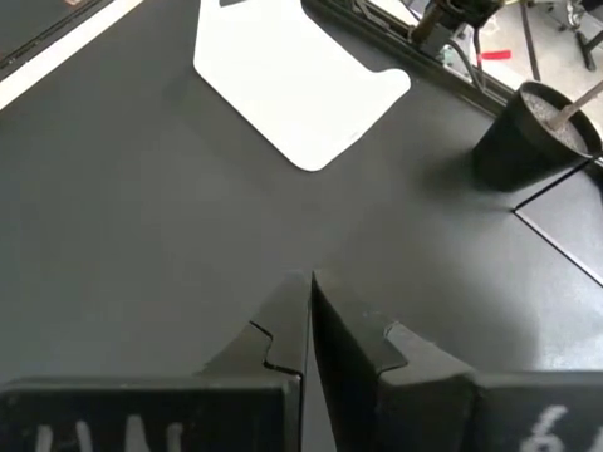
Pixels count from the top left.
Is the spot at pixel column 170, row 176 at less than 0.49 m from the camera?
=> yes
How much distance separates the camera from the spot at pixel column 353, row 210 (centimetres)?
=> 41.9 cm
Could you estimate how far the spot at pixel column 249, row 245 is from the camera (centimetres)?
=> 34.5 cm
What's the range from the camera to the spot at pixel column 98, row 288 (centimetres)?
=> 27.5 cm
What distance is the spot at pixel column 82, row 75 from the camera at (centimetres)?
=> 36.2 cm
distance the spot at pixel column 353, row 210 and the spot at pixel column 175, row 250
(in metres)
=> 0.186 m
